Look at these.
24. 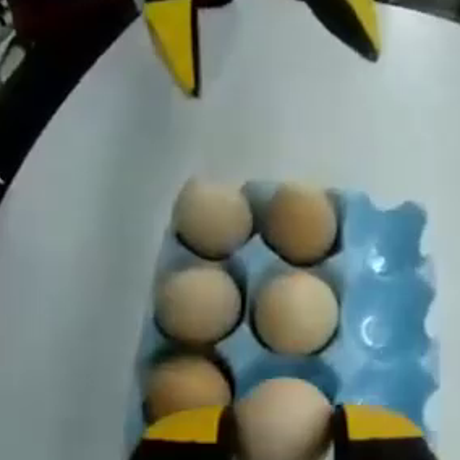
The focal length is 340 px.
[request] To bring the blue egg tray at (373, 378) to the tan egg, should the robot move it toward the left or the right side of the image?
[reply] left
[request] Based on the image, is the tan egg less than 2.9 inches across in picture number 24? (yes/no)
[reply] Yes.
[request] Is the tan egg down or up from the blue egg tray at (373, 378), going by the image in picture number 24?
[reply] up
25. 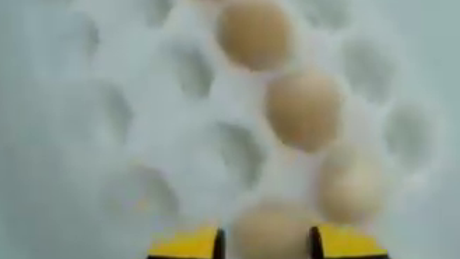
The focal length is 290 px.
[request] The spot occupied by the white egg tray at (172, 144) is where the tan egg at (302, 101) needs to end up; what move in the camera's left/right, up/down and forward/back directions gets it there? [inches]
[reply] left: 2.7, down: 0.9, forward: 0.1
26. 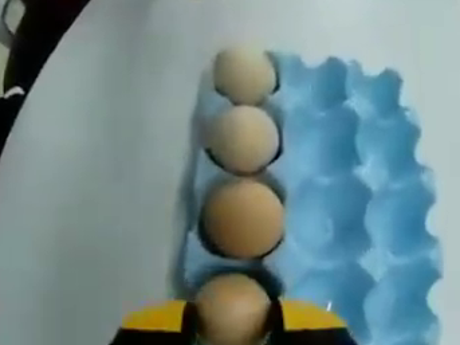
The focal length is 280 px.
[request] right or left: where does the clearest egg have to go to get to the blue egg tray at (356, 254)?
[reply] right
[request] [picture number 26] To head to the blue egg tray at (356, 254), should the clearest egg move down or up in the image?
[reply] down
